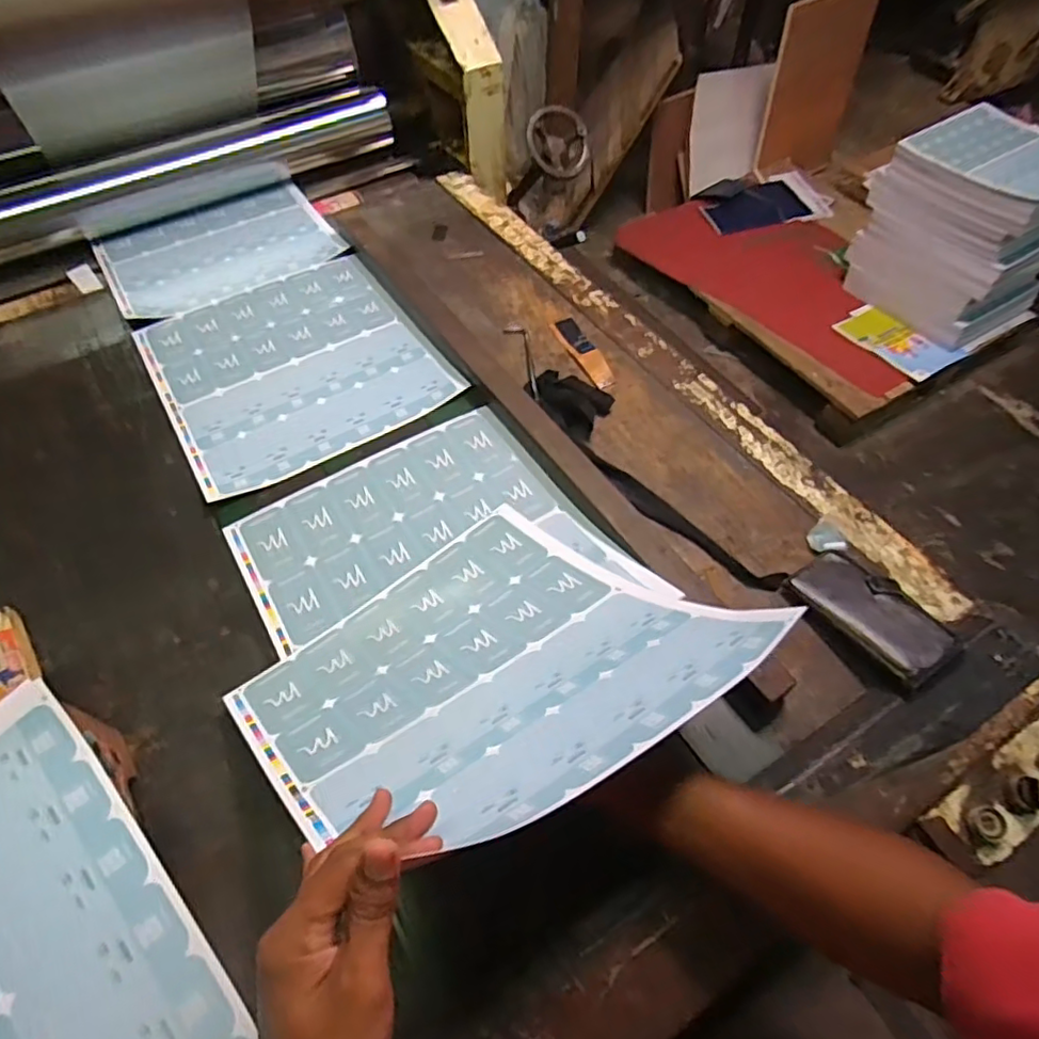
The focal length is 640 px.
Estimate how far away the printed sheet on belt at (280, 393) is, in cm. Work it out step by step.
Edge pixels: (171, 425), (409, 318)
Real span ≈ 36.9 cm
Apparent span = √((409 - 171)² + (425 - 318)²) = 261 px
Depth = focal length × real span / apparent span = 640 × 36.9 / 261 = 90.5 cm
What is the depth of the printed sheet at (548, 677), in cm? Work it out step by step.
Edge pixels: (224, 702), (800, 611)
Real span ≈ 49.4 cm
Apparent span = √((800 - 224)² + (702 - 611)²) = 583 px
Depth = focal length × real span / apparent span = 640 × 49.4 / 583 = 54.2 cm
